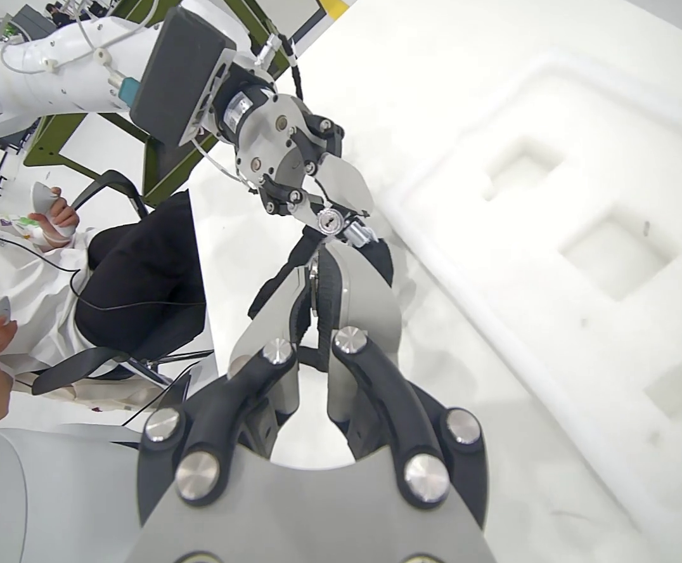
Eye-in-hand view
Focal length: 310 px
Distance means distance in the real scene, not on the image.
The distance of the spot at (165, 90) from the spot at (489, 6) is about 383 millimeters.
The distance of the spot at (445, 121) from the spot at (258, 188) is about 218 millimeters.
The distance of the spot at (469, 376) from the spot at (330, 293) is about 198 millimeters.
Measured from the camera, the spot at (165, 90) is 152 millimeters away.
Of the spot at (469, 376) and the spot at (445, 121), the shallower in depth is the spot at (469, 376).
